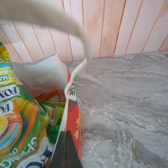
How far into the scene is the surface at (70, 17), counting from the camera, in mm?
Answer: 340 mm
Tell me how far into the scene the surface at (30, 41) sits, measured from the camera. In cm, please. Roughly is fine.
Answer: 40 cm
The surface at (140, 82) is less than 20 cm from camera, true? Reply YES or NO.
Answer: NO
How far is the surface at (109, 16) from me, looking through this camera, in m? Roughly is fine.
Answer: 0.37 m
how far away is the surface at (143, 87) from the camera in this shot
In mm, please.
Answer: 399 mm
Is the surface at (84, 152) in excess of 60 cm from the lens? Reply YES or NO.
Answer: NO
